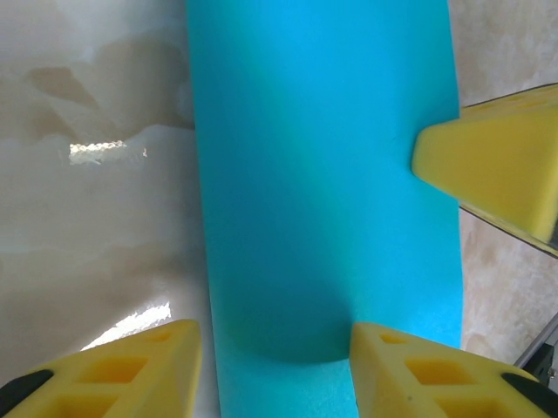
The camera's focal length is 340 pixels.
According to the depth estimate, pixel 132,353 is 7 cm from the camera.
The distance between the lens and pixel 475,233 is 24 cm.
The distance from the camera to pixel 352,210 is 10 cm.
